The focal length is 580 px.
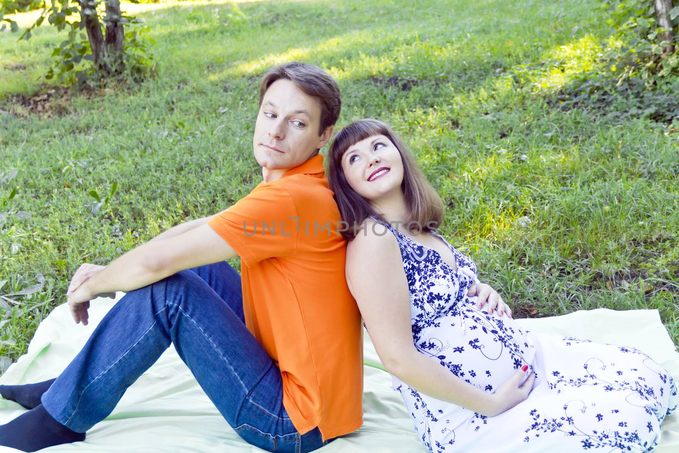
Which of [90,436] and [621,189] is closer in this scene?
[90,436]

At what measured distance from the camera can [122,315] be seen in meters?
1.91

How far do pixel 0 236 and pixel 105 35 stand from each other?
397 centimetres

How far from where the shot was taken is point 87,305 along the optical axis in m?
2.13

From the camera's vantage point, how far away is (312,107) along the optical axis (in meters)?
2.03

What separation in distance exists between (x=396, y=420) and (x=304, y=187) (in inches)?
44.5

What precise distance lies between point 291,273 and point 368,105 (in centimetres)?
389

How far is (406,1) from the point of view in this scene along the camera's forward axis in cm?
1070

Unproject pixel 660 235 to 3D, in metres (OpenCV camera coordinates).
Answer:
(1.86, 0.05, 3.34)

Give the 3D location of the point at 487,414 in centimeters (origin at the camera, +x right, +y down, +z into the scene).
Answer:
(48, 61, 186)

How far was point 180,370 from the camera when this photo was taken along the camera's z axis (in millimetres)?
2742

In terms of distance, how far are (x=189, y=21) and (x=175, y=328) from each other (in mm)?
9567

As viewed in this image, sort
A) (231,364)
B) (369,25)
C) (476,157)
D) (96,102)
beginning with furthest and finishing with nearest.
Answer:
(369,25) > (96,102) > (476,157) > (231,364)

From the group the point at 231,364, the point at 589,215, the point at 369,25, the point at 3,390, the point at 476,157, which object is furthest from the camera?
the point at 369,25

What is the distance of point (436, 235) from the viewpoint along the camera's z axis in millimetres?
2248

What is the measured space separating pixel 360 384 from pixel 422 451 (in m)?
0.36

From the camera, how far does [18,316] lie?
10.0 ft

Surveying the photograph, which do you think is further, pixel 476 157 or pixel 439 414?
pixel 476 157

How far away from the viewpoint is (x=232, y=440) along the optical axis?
2.10m

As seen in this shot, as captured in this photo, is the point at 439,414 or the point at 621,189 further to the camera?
the point at 621,189

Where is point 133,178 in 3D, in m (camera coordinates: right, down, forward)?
(-1.58, -0.37, 4.42)

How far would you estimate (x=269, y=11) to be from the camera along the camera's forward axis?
1089 centimetres

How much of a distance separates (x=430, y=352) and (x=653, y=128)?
332cm
